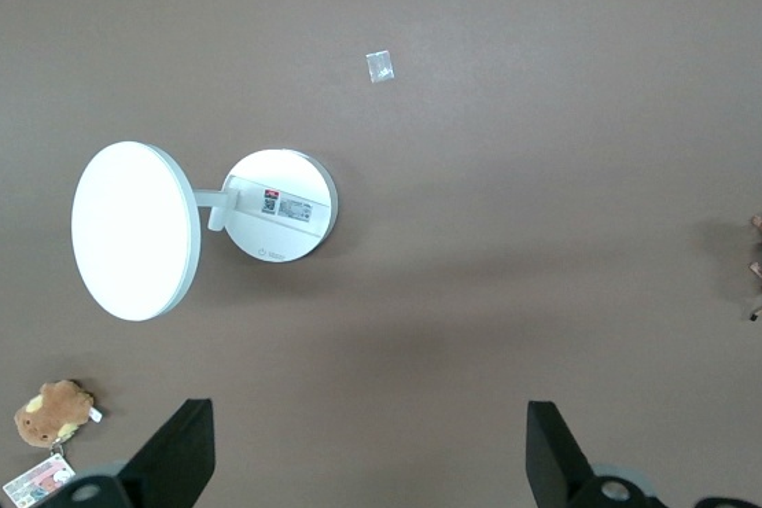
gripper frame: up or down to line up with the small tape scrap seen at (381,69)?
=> up
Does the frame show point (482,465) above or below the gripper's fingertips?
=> below
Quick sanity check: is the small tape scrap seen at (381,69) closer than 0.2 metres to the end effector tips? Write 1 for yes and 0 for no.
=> 0
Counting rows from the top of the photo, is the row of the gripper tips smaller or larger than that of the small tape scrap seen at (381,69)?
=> larger
